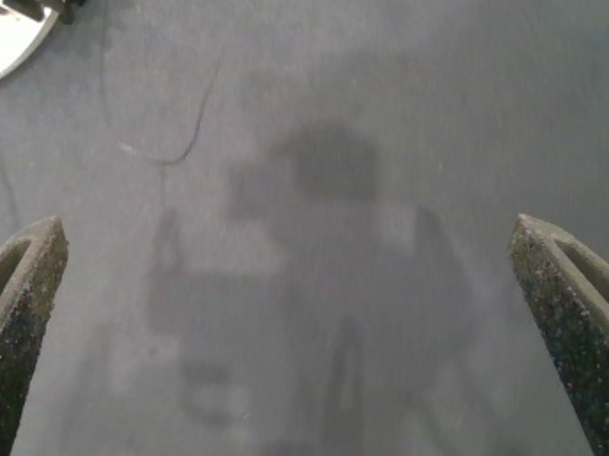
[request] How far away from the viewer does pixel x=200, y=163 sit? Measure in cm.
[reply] 23.4 cm
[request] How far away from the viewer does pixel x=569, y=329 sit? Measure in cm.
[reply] 11.0 cm
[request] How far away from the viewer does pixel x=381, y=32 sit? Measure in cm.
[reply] 22.7 cm
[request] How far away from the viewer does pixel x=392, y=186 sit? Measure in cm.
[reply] 23.4 cm
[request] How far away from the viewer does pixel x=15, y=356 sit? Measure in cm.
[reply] 9.2 cm
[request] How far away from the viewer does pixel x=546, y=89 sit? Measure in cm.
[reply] 22.9 cm
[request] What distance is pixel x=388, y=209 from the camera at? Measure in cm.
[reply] 23.6 cm
